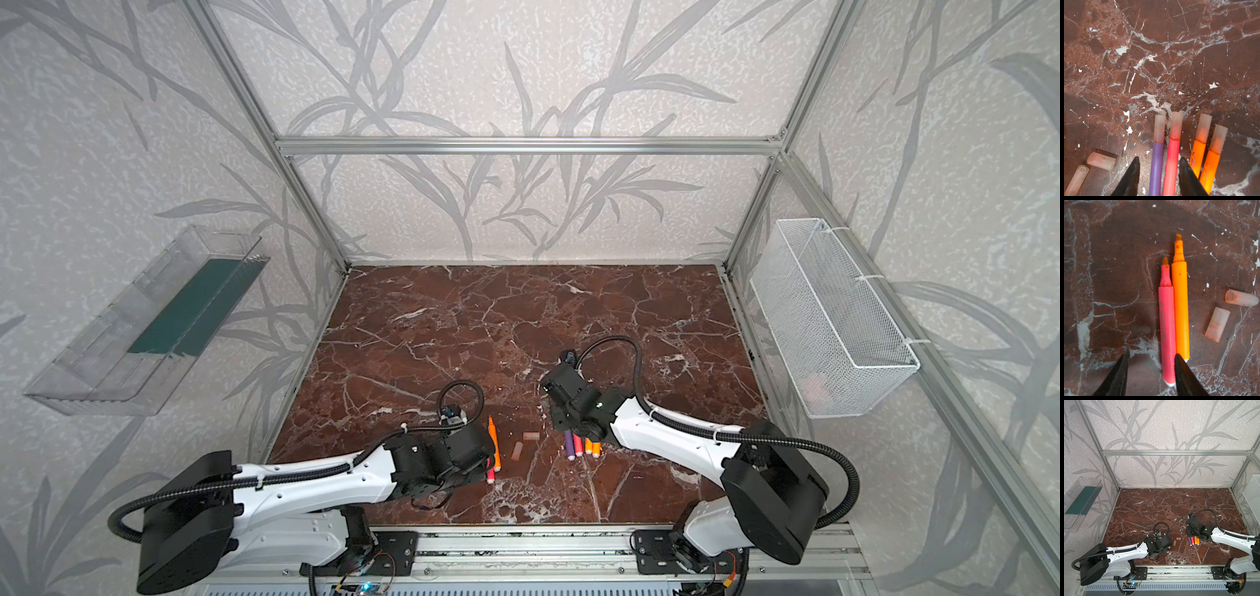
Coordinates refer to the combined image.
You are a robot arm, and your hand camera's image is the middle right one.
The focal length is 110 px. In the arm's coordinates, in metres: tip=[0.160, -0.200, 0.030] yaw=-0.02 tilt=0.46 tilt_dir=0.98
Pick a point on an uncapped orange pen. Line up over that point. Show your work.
Uncapped orange pen: at (1181, 308)
Where the gripper would land: (1144, 346)
Offset right in the picture: about 0.035 m
Offset up in the picture: about 0.039 m
Picture right, in the arm's axes = (cos(yaw), sin(yaw)) = (cos(-0.02), sin(-0.02)) = (1.000, -0.020)
Picture up, in the arm's axes = (-sin(yaw), cos(yaw)) = (0.020, 1.000)
Move = offset right * picture right + offset up * picture up = 0.035 * (1.000, -0.020) + 0.039 * (0.020, 1.000) = (0.036, 0.038) m
Goal = tip + move = (0.160, -0.200) + (0.036, 0.038) = (0.196, -0.162) m
Distance to move = sqrt(0.036^2 + 0.038^2) = 0.052 m
Lined up before moving (within 0.02 m)? 0.052 >= 0.02, so no
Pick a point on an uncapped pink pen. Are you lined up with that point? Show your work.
Uncapped pink pen: at (1167, 332)
Where the gripper would land: (1144, 346)
Offset right in the picture: about 0.020 m
Offset up in the picture: about 0.017 m
Picture right, in the arm's axes = (cos(yaw), sin(yaw)) = (cos(-0.02), sin(-0.02)) = (1.000, -0.020)
Picture up, in the arm's axes = (-sin(yaw), cos(yaw)) = (0.020, 1.000)
Move = offset right * picture right + offset up * picture up = 0.020 * (1.000, -0.020) + 0.017 * (0.020, 1.000) = (0.020, 0.017) m
Goal = tip + move = (0.160, -0.200) + (0.020, 0.017) = (0.180, -0.183) m
Distance to move = sqrt(0.020^2 + 0.017^2) = 0.026 m
Lined up (within 0.02 m)? 0.026 >= 0.02, so no
